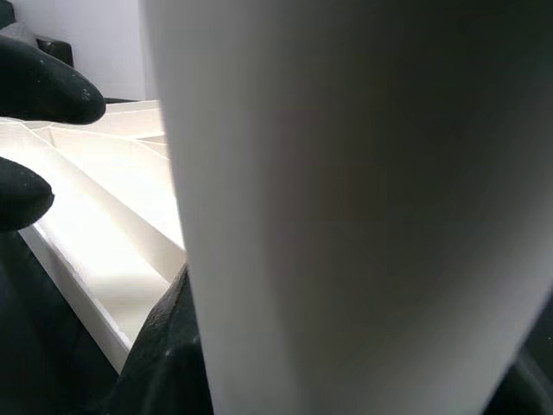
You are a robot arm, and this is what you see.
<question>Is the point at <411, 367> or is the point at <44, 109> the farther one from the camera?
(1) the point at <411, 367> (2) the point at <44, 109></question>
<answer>(2) the point at <44, 109></answer>
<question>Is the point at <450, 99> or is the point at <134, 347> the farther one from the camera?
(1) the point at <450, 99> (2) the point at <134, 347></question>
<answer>(2) the point at <134, 347></answer>
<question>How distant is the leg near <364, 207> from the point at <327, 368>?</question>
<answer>1.2 in.</answer>
